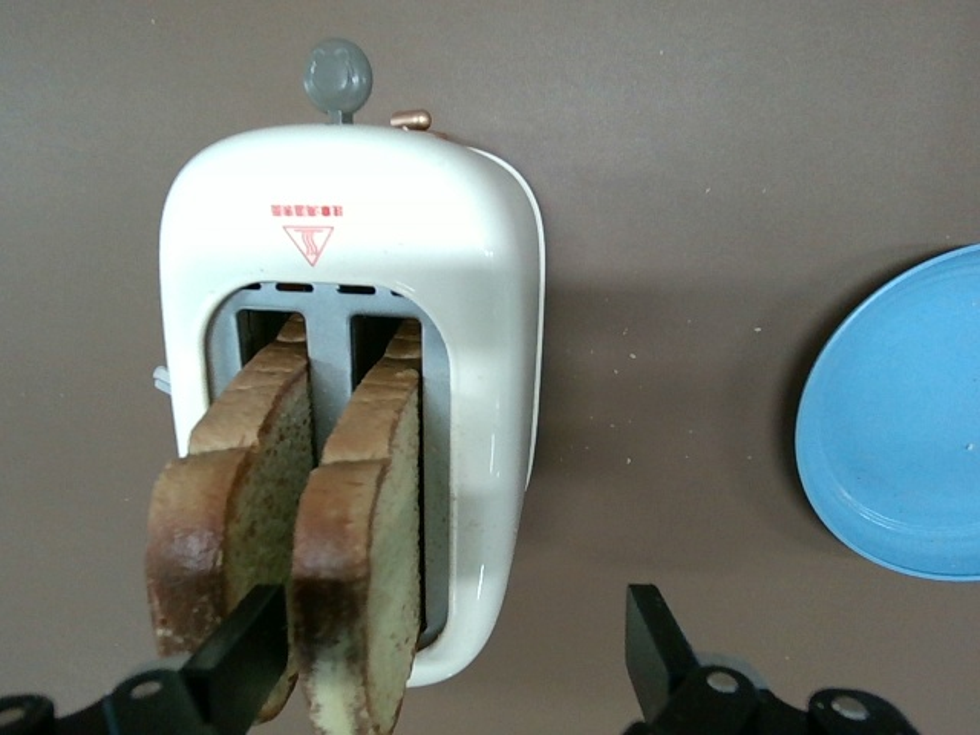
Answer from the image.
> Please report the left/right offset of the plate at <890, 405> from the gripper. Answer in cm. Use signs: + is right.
24.0
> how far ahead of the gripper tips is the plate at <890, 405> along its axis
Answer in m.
0.182
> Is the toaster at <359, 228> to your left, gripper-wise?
Yes.
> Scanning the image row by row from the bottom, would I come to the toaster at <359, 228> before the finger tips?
No.
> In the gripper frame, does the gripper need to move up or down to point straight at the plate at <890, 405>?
up
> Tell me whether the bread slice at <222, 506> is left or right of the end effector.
left
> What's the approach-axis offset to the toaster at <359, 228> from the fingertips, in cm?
3.6
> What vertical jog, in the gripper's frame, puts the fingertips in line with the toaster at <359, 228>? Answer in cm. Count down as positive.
-10.6
